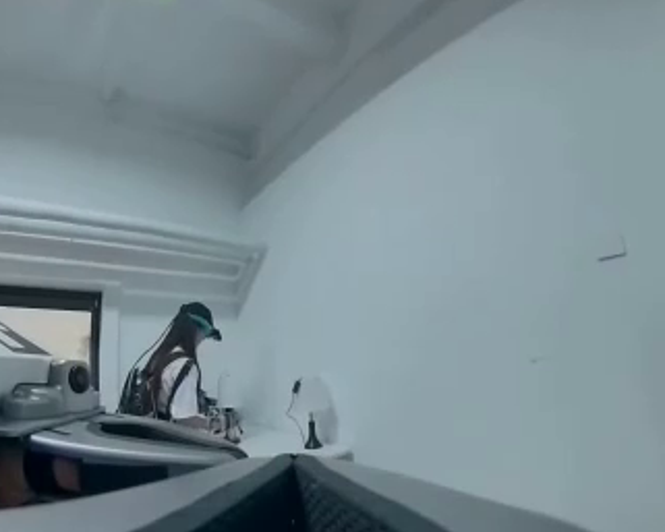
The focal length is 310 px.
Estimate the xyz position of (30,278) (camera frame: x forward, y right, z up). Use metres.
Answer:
(1.570, -2.054, -0.031)

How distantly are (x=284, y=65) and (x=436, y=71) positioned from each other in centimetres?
145.4

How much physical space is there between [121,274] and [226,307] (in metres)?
0.911

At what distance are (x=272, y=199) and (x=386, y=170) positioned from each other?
3.587ft

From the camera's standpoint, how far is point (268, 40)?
6.978ft

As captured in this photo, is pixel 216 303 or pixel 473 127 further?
pixel 216 303

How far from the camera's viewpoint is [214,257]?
232.1cm

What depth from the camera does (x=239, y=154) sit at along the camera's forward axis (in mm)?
2911

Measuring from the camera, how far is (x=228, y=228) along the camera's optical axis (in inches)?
103.74

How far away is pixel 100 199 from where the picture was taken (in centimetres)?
196.7

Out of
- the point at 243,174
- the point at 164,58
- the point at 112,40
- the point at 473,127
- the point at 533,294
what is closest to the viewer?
the point at 533,294

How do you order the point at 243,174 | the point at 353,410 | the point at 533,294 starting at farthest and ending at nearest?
the point at 243,174
the point at 353,410
the point at 533,294

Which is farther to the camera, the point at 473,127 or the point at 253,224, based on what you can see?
the point at 253,224

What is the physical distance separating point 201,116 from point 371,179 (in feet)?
6.350

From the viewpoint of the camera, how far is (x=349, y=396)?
155.6 centimetres

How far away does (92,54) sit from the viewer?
1.782 meters

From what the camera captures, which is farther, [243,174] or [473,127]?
[243,174]

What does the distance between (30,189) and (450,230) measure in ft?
8.790

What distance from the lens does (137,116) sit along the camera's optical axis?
2.303 metres

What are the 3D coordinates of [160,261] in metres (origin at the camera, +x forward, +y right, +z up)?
(2.186, -1.315, 0.053)

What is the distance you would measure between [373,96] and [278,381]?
6.244ft

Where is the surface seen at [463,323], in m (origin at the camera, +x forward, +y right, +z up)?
(1.199, 0.522, -0.222)

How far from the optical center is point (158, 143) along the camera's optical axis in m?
2.384
